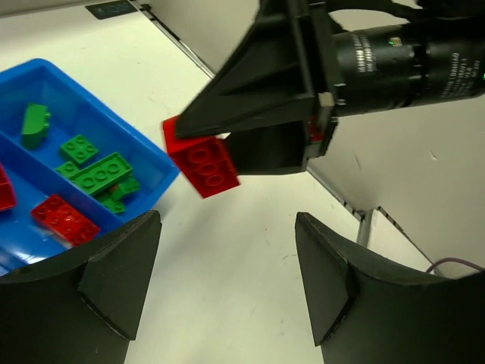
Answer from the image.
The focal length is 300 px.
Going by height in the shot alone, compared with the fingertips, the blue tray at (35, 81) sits higher.
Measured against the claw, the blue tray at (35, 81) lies left.
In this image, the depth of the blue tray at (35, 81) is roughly 33 cm.
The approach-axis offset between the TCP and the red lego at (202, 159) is 5 cm.
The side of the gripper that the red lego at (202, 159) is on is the left.
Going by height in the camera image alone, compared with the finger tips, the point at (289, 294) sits lower.
